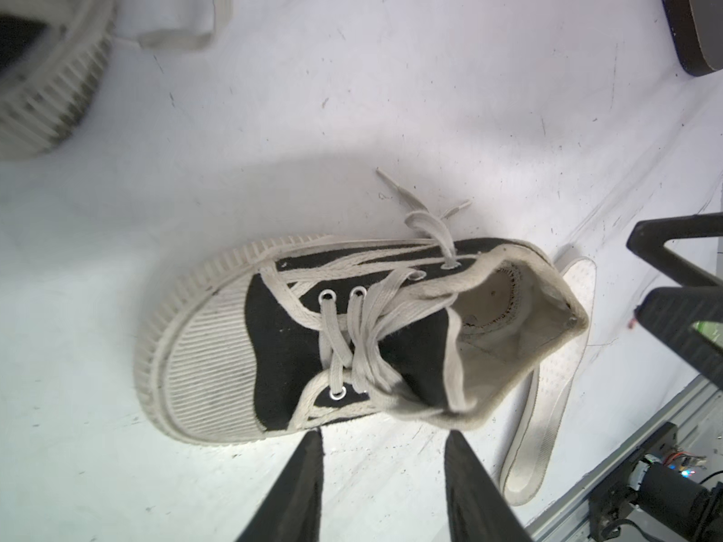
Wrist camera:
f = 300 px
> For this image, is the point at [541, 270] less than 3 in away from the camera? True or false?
false
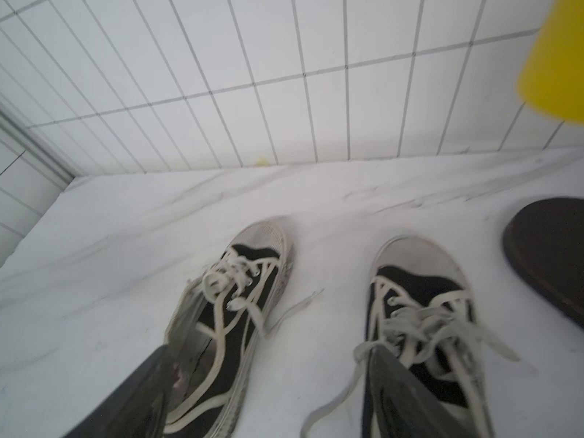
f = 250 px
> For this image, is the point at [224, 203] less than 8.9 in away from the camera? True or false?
false
